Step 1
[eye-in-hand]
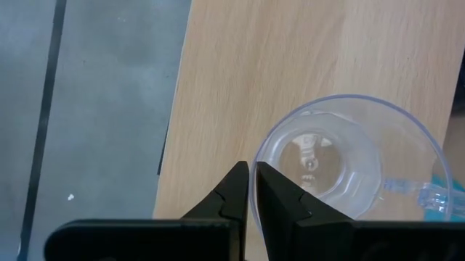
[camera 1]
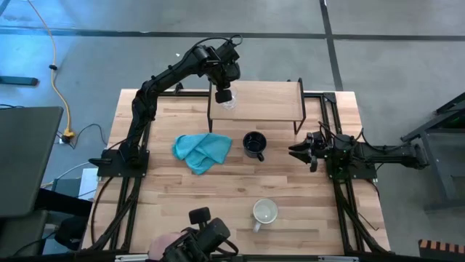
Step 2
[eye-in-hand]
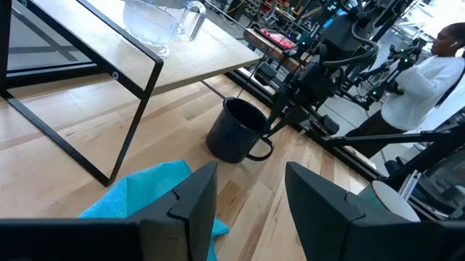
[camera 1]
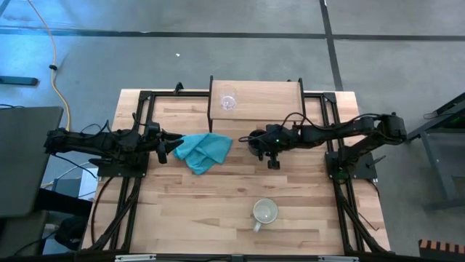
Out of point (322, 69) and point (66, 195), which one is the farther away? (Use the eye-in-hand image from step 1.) point (66, 195)
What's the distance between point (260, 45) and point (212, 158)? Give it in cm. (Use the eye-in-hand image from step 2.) approx. 161.6 centimetres
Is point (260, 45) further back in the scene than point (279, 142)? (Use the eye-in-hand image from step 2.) yes
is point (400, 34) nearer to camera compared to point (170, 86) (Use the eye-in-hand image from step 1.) yes
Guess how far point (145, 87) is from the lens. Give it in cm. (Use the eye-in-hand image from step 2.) approx. 23.0 centimetres
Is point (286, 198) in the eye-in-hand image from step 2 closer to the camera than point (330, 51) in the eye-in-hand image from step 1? no
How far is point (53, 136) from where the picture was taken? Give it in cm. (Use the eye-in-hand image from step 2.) approx. 30.4 centimetres
